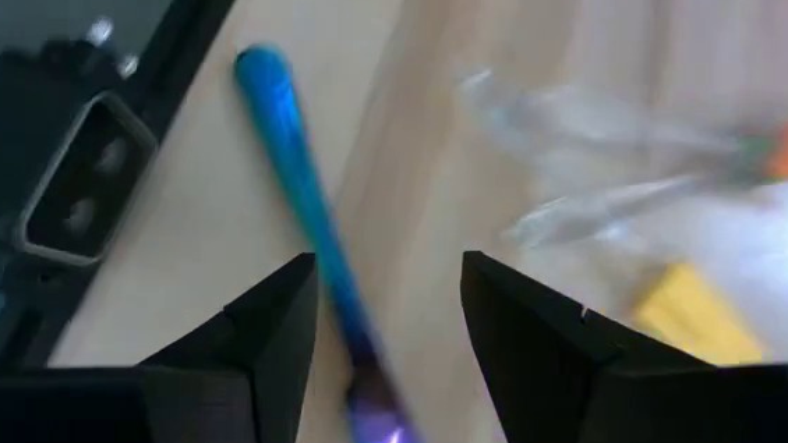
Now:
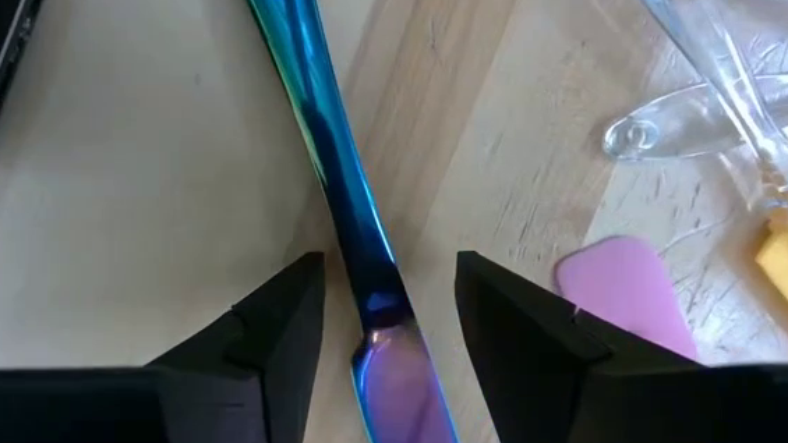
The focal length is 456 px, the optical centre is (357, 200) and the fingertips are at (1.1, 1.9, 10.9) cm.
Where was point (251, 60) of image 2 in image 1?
[275, 202]
